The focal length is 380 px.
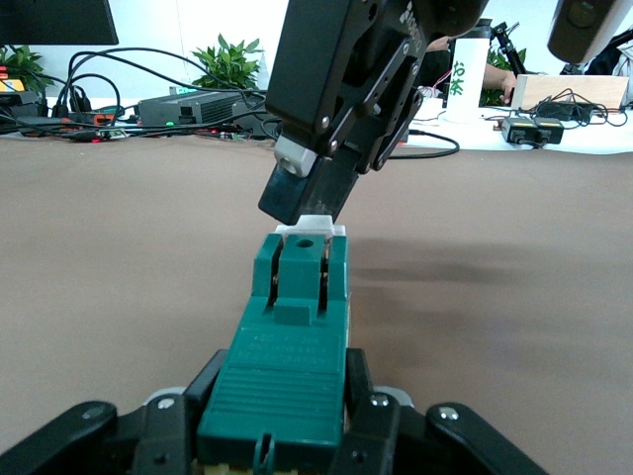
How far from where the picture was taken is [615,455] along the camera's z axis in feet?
0.457

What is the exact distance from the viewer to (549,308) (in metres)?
0.219

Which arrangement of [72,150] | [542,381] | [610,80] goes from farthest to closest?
1. [610,80]
2. [72,150]
3. [542,381]

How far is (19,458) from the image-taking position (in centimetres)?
9.3

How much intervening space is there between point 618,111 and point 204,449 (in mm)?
1322

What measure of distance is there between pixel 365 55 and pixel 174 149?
0.471 meters

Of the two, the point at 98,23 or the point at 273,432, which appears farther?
the point at 98,23

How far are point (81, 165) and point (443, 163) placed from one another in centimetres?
47.0

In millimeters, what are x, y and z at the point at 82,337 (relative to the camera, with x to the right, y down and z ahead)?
(-121, 49, 194)

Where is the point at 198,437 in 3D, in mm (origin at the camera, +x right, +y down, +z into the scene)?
(-36, 59, 114)

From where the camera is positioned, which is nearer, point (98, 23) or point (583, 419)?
point (583, 419)

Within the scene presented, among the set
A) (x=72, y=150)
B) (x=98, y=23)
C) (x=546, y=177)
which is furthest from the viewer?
(x=98, y=23)

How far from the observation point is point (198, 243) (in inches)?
11.46

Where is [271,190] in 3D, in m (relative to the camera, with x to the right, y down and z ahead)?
(-0.023, -0.025, 0.183)

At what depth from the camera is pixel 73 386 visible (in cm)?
16.6

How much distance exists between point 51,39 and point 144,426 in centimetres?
89.2

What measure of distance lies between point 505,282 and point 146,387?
21.3 centimetres

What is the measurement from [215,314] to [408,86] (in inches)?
6.49

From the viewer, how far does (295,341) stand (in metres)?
0.146

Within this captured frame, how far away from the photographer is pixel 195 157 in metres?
0.526

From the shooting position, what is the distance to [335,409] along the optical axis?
0.121 meters

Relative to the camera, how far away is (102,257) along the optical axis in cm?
27.1

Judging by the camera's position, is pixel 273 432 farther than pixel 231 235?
No
